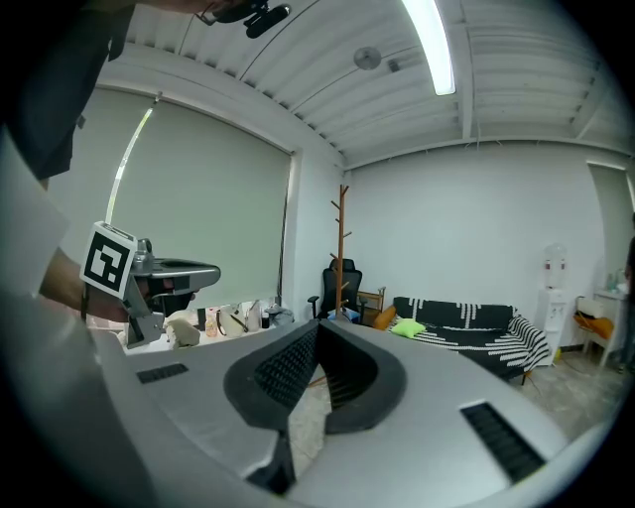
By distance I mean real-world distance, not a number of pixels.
what is distance between the point at (206, 191) and the point at (317, 179)
A rough figure will do. Spell it out. five feet
Order the point at (237, 119) and the point at (450, 336) by distance to the camera: which is closest? the point at (450, 336)
Quick one: depth of the point at (319, 213)? A rough figure will do. Spell it out. seven feet
The point at (285, 226) is how far from the camera? A rough figure will do. Spell it out. seven feet
Tell me the distance from the camera to the point at (206, 191). A rough figure will do. Spell it out. four feet
ok so the point at (317, 179) and the point at (423, 331), which one is further away from the camera in this shot the point at (317, 179)
how far the point at (285, 226) from the point at (319, 213)
A rough figure will do. Spell it out. two feet
Distance of the point at (450, 336) relative to the point at (423, 331)? A rough figure will do. Spell it out. one foot
